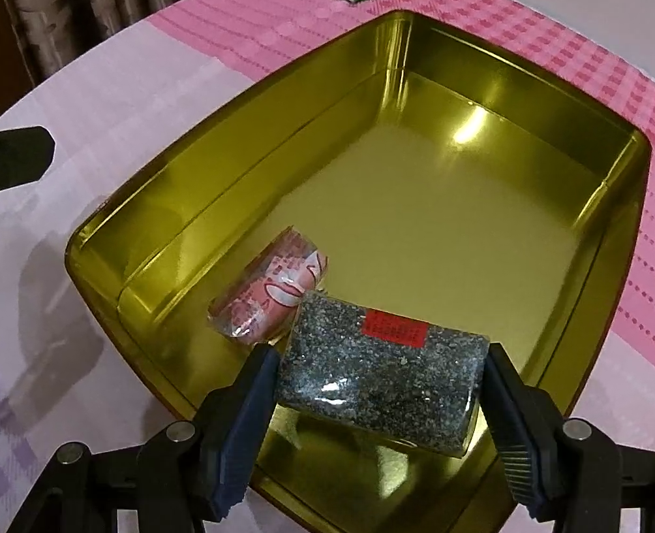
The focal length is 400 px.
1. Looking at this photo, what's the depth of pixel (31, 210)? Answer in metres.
0.208 metres
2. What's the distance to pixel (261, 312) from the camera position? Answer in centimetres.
14.2 centimetres
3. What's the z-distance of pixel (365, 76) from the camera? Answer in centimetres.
23.0 centimetres
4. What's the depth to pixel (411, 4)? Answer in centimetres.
31.0 centimetres
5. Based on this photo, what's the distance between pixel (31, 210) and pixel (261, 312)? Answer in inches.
7.5 inches
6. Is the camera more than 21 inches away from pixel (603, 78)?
nope
